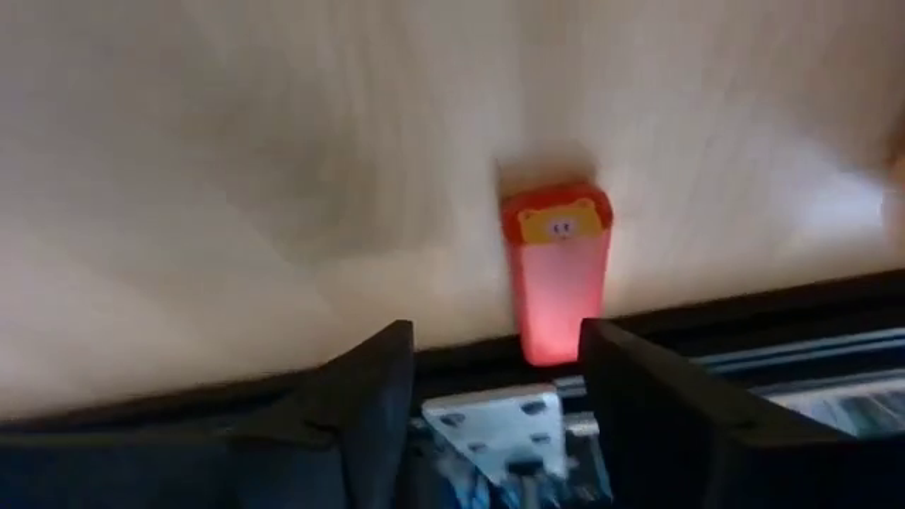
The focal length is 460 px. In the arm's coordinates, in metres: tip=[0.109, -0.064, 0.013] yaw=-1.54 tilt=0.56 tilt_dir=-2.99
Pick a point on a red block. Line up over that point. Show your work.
Red block: at (555, 276)
Where the gripper would land: (488, 258)
Error right in the picture: about 0.014 m
Error up in the picture: about 0.009 m, ignoring height (the point only appears below the landing spot because of the viewpoint)
Picture right, in the arm's axes = (cos(yaw), sin(yaw)) = (cos(-1.54), sin(-1.54)) = (0.031, -1.000)
Picture up, in the arm's axes = (-sin(yaw), cos(yaw)) = (1.000, 0.031)
Move = error right * picture right + error up * picture up = 0.014 * (0.031, -1.000) + 0.009 * (1.000, 0.031) = (0.009, -0.014) m
New position = tip + move = (0.109, -0.064) + (0.009, -0.014) = (0.118, -0.078) m
Distance to move = sqrt(0.009^2 + (-0.014)^2) = 0.017 m
Lined up before moving (within 0.02 m)? 0.017 < 0.02, so yes
